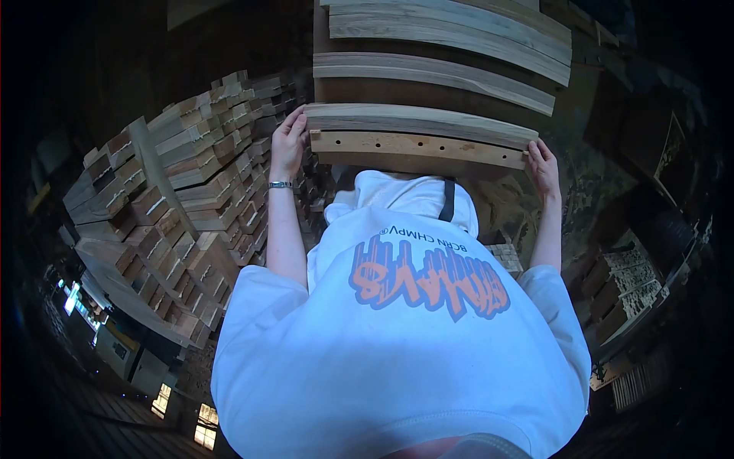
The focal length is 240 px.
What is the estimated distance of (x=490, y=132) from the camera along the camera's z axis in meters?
0.377

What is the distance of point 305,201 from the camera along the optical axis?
684 millimetres

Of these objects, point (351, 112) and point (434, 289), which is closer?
point (434, 289)

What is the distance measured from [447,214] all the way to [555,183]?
26.1cm

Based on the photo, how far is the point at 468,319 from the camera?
7.88 inches

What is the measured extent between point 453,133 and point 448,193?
0.376 feet

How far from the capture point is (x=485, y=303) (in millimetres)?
217

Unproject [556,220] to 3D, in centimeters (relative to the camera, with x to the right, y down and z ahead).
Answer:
(38.1, -2.4, 37.7)

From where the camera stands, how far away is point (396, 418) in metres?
0.129

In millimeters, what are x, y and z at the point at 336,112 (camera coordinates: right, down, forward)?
(-64, -216, 381)

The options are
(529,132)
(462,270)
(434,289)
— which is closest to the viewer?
(434,289)

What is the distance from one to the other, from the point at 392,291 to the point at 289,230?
25.9 centimetres

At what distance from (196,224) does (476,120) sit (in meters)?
0.572

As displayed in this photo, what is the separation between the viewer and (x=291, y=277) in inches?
15.35

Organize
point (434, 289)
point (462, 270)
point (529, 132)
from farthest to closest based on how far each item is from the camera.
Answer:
point (529, 132)
point (462, 270)
point (434, 289)

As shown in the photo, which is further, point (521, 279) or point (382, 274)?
point (521, 279)

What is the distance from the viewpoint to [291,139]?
15.07 inches

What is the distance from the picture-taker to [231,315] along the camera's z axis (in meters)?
0.258

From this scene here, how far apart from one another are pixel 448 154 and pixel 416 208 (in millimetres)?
128

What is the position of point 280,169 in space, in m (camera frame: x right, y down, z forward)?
(-0.169, -0.115, 0.396)

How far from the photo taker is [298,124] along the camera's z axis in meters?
0.384

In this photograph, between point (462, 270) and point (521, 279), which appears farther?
point (521, 279)

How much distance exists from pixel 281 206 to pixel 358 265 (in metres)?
0.221
